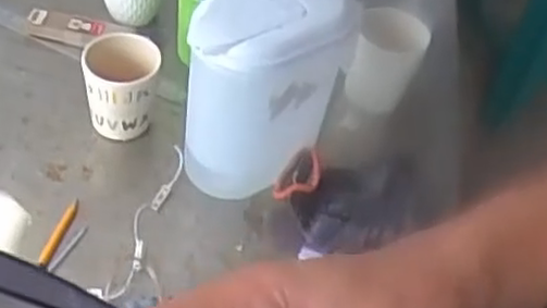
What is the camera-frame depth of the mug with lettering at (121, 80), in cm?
76.1
